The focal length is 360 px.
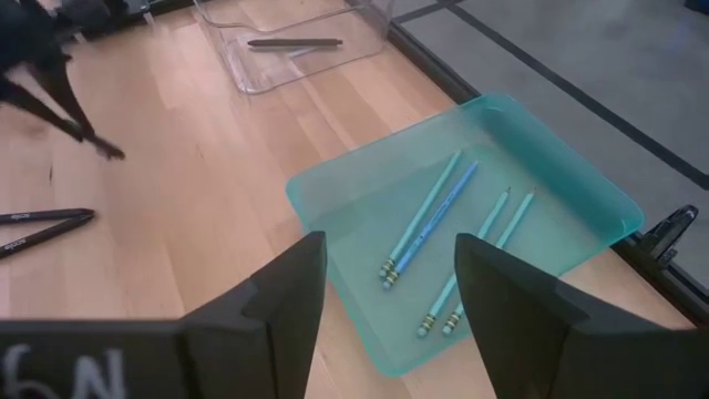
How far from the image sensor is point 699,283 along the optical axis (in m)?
0.311

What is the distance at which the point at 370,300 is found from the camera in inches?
12.64

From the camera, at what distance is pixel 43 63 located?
31.3 cm

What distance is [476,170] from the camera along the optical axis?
398 millimetres

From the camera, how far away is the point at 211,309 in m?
0.064

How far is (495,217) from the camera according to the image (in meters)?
0.364

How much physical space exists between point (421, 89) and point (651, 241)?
0.302 m

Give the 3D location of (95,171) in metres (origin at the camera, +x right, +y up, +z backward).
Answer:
(-0.303, 0.033, -0.417)

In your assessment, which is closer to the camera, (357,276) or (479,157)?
(357,276)

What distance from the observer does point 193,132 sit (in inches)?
17.61

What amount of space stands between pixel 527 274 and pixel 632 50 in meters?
2.437

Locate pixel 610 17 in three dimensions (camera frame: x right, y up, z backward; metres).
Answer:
(1.488, 1.054, -2.058)

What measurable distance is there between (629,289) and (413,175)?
226mm

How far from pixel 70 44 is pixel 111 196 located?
345 millimetres

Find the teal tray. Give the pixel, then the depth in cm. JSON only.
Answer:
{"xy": [576, 166], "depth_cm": 33.7}

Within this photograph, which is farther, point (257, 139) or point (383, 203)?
point (257, 139)

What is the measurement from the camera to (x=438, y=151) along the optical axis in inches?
15.77

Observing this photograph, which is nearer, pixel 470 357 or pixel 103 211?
pixel 470 357
